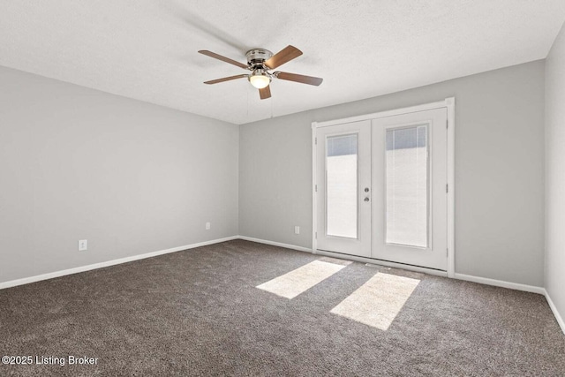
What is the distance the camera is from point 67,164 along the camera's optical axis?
3.38 metres

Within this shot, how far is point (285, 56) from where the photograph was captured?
2201 mm

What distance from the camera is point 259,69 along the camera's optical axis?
2.58m

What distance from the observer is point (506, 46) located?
2508mm

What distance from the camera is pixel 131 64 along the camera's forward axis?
291cm

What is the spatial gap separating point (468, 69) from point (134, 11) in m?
3.25

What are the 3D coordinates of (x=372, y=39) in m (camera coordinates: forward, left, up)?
(2.40, -0.79, 1.30)

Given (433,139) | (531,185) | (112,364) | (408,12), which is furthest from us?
(433,139)

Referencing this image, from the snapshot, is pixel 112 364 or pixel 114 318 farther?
pixel 114 318

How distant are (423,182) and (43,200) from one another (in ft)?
15.0

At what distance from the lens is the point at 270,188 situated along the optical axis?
508 cm

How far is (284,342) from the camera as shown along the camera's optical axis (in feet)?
6.32

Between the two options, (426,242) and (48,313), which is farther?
(426,242)

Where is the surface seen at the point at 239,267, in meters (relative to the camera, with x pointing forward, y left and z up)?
(3.69, 0.57, -1.05)

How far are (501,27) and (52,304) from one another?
14.9 ft

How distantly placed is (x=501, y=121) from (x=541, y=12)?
1150 millimetres

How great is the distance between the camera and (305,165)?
4.61 m

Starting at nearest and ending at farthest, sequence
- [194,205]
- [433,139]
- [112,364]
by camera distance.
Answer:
[112,364], [433,139], [194,205]

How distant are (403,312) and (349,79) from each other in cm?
254

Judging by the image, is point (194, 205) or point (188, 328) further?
point (194, 205)

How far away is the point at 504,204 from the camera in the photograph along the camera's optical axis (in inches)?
116

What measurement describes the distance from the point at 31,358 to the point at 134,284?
130cm

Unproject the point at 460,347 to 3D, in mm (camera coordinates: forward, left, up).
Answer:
(1864, -1206, -1077)
